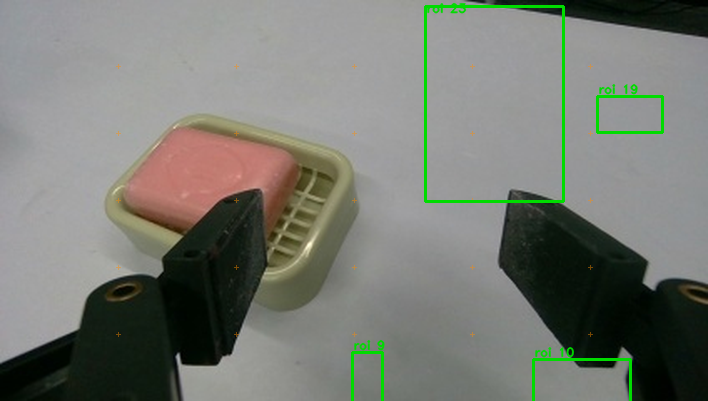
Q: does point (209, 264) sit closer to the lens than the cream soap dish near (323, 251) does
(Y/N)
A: Y
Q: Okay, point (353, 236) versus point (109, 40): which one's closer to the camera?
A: Point (353, 236)
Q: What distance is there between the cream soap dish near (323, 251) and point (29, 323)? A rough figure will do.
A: 158 millimeters
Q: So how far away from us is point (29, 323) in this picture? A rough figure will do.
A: 186 millimeters
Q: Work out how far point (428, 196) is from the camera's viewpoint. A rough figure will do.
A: 220 millimeters
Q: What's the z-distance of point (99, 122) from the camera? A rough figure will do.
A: 276 millimeters
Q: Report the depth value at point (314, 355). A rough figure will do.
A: 171 millimeters
